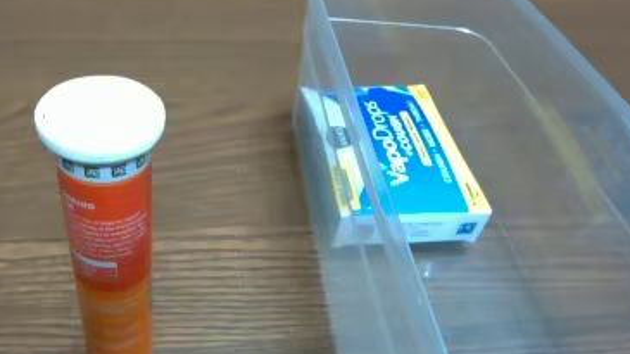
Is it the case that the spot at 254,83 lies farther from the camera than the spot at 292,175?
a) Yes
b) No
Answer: a)
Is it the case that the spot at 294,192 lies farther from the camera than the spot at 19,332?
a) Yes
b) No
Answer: a)
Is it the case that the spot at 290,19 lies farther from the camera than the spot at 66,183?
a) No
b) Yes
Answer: b)
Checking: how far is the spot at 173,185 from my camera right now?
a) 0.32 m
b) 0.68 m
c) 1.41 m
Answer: a)
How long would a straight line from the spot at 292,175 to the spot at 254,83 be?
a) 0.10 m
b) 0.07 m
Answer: a)
